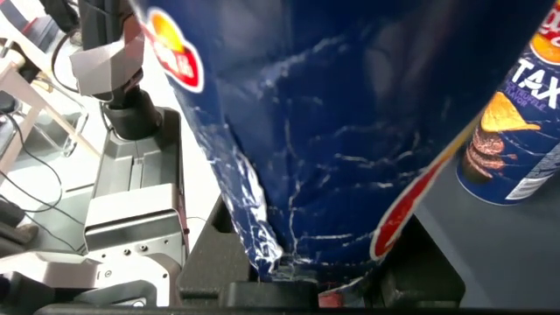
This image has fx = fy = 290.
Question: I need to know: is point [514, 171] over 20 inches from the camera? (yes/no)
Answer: no

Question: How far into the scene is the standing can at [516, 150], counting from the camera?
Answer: about 8.4 inches

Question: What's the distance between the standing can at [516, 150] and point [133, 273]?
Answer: about 17.6 inches

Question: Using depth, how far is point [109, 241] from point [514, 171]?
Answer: about 19.6 inches

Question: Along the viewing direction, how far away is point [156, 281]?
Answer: about 15.0 inches

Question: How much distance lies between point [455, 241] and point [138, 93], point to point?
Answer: about 19.1 inches

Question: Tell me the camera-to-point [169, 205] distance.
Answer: about 17.2 inches

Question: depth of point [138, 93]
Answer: about 18.8 inches

